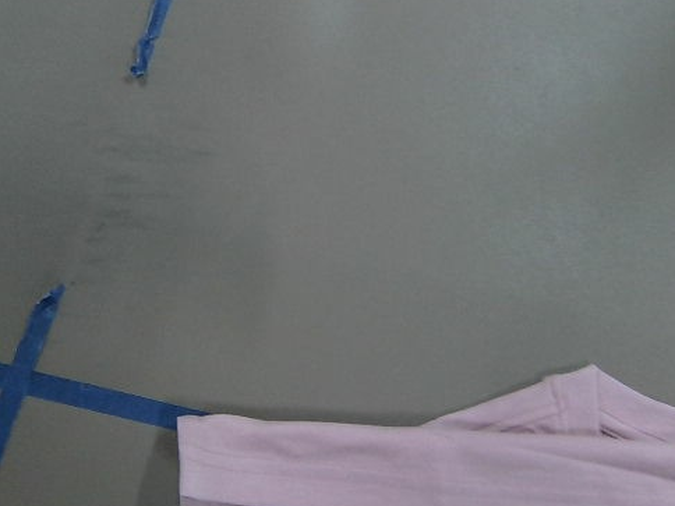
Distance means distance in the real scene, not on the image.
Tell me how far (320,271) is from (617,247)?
5.94 inches

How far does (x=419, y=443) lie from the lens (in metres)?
0.279

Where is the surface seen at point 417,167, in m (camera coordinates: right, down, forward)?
(0.040, -0.042, 0.321)

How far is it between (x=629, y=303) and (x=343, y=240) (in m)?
0.143

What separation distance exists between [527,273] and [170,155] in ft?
0.588

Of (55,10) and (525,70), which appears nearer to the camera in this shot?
(55,10)

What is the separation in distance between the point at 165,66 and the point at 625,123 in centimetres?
24.2

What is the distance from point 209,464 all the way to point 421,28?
240 mm

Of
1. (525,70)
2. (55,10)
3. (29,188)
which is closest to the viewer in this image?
(29,188)

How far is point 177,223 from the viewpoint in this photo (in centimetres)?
29.2

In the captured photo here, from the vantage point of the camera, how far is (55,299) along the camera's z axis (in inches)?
10.78

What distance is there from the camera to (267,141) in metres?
0.311

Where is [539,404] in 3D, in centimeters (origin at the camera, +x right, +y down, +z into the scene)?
(9.0, 6.8, 29.8)

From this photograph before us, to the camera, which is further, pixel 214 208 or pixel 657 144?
pixel 657 144

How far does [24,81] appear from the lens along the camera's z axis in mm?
297

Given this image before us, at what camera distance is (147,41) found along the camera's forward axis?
31.4 centimetres

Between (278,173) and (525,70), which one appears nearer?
(278,173)

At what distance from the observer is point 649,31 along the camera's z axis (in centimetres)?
37.0

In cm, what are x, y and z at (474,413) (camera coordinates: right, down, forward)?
(6.1, 7.1, 29.3)

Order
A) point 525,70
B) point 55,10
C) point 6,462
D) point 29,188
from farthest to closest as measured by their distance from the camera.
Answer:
point 525,70
point 55,10
point 29,188
point 6,462

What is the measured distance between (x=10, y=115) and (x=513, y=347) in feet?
0.842

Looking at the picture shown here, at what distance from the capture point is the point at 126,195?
292mm

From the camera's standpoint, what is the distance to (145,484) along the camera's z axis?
0.262m
